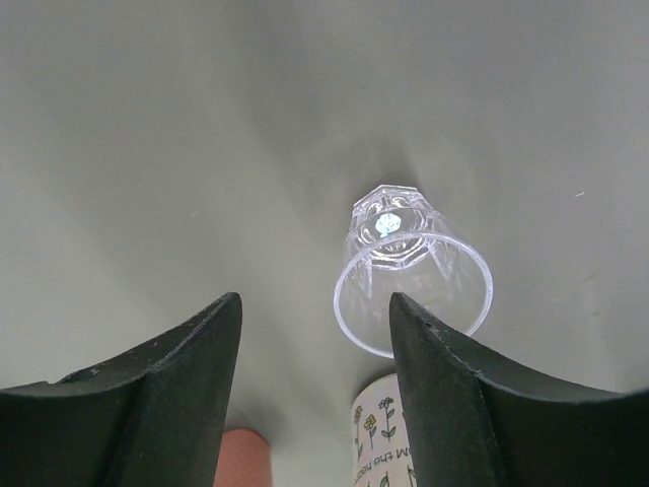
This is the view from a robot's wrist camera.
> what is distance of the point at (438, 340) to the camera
approx. 9.6 cm
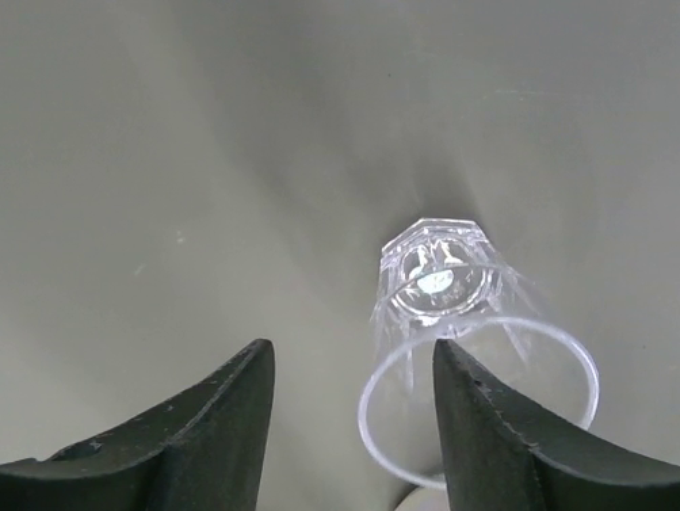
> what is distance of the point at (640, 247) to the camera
approx. 19.5 cm
